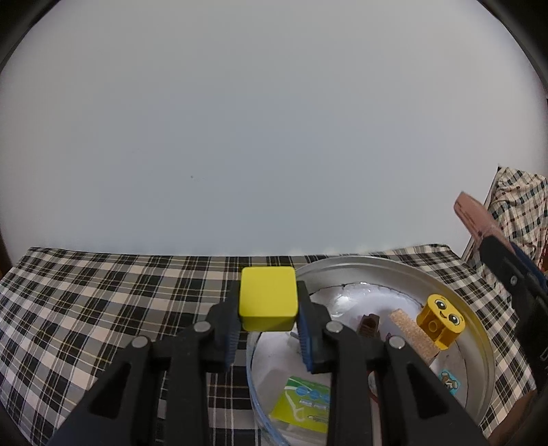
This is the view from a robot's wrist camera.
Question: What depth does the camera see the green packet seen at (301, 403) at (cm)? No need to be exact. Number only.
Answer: 12

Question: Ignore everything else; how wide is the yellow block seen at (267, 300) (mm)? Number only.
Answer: 30

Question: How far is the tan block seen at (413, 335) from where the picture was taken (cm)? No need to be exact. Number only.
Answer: 16

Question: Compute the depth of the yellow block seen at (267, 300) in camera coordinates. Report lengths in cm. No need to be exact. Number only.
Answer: 10

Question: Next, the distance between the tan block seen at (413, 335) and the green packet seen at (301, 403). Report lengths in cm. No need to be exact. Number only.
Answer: 13

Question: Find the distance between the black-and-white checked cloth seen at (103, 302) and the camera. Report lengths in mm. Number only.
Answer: 222

